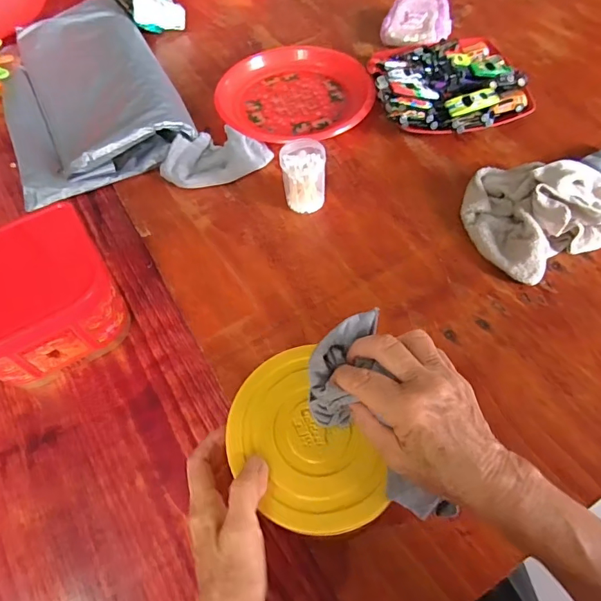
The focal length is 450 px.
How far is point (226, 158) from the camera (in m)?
0.595
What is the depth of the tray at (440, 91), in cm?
65.9
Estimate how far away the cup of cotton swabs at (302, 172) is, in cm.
55.7
